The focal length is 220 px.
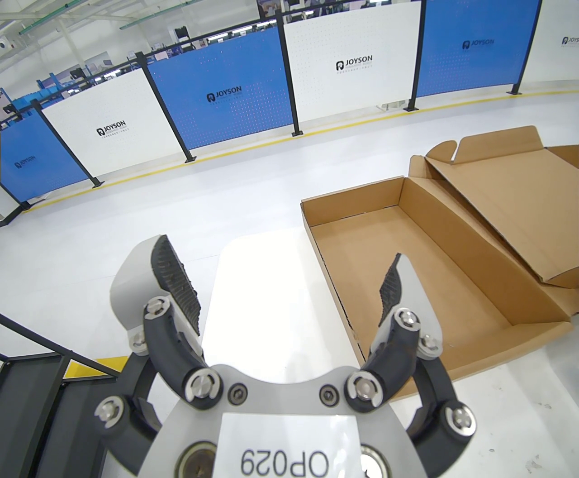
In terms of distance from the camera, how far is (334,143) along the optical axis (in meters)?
2.227

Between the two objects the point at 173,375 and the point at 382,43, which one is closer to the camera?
the point at 173,375

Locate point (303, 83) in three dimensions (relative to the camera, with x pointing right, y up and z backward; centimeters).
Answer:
(25.9, 171.2, -225.4)

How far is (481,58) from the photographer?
6.899ft

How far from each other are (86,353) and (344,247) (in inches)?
58.52

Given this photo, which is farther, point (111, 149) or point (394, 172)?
point (111, 149)

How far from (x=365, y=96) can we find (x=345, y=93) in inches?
9.64

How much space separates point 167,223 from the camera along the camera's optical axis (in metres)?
1.765

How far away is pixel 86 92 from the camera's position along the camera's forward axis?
6.758ft

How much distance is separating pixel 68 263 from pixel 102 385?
137.6 centimetres

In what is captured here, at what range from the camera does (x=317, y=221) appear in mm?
432

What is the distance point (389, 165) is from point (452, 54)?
1.678 m

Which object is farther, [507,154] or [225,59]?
[225,59]

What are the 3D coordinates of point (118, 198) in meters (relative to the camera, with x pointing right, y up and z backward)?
(-1.735, 0.487, -2.258)

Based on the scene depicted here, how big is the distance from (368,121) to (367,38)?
0.776m

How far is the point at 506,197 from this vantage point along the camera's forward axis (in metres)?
0.333

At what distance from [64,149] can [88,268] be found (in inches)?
70.72

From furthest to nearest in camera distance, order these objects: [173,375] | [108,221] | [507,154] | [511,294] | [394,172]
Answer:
[108,221], [394,172], [507,154], [511,294], [173,375]

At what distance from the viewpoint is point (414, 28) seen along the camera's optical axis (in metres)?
1.916

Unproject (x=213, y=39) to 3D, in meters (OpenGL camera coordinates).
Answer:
(-0.677, 2.094, -2.090)

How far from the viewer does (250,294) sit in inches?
13.93

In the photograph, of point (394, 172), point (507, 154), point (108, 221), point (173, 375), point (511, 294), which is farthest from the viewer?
point (108, 221)

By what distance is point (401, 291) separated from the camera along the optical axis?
0.098 m
